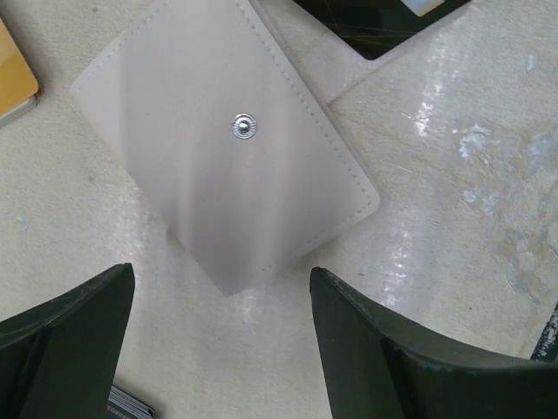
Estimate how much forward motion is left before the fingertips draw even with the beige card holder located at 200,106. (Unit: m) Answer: 0.039m.
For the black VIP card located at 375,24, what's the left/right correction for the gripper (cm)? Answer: Right 5.6cm.
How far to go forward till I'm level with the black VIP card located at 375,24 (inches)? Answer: 2.3in.
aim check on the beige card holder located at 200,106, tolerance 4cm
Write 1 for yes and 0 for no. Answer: 0
